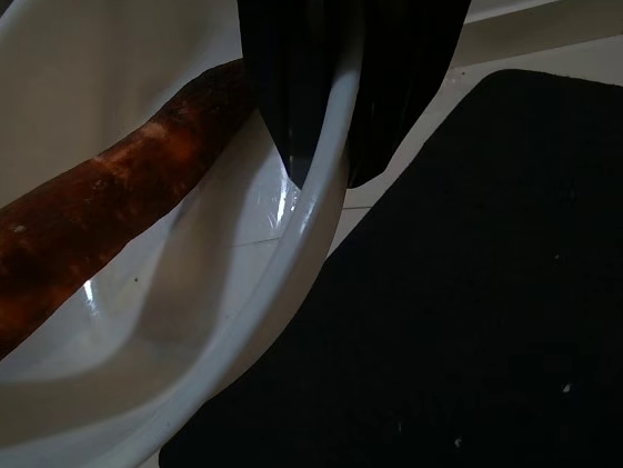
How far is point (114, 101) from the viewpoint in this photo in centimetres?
16.6

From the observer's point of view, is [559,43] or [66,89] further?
[559,43]

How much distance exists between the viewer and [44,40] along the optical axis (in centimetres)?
15.4

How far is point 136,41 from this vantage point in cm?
15.8

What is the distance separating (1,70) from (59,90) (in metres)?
0.02

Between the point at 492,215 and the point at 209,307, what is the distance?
0.38 m

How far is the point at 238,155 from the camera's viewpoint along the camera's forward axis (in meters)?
0.14

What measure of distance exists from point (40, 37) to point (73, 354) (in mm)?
110

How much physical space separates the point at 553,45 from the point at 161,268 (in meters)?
0.98

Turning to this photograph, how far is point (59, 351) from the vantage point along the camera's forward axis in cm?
14.3

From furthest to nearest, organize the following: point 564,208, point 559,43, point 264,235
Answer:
point 559,43 > point 564,208 > point 264,235

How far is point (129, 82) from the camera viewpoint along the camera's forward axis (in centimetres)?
16.4

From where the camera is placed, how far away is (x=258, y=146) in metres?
0.14

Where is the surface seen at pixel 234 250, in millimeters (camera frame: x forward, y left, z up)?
(136, 23, -5)

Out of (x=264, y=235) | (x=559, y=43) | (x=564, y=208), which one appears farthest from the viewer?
(x=559, y=43)

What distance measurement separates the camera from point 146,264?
0.15 meters

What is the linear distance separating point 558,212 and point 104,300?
0.41 meters

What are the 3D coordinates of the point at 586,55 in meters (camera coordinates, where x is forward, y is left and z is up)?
(0.871, -0.526, 0.342)

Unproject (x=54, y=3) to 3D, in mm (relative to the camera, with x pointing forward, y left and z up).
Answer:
(148, 87, 78)

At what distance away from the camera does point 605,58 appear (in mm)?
855

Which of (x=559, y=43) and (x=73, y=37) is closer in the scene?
(x=73, y=37)
